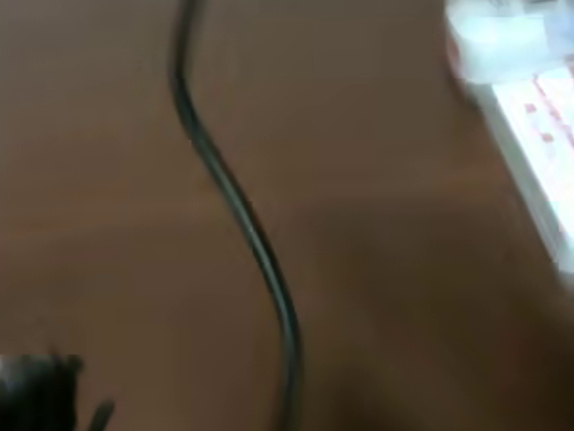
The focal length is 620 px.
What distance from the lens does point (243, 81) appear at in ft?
1.244

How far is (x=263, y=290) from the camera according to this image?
26.7 cm

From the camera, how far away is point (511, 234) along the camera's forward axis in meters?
0.263

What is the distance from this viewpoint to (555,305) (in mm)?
235

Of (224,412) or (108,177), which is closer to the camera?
(224,412)

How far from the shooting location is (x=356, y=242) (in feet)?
0.903

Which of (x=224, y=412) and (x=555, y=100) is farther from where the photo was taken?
(x=555, y=100)

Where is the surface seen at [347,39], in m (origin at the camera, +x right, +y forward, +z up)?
(0.040, 0.395, 0.114)

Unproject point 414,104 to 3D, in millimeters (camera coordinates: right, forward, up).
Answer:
(71, 336, 62)

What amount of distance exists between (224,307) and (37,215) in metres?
0.119

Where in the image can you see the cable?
(242, 207)

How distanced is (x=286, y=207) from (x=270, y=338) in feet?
0.233

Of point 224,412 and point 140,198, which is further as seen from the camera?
point 140,198

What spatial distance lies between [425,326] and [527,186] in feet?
0.264

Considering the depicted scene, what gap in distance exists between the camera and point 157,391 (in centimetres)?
24.3

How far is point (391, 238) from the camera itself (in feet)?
0.898

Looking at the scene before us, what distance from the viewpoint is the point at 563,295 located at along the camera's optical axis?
237 millimetres

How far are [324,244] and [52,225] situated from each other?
0.134 m
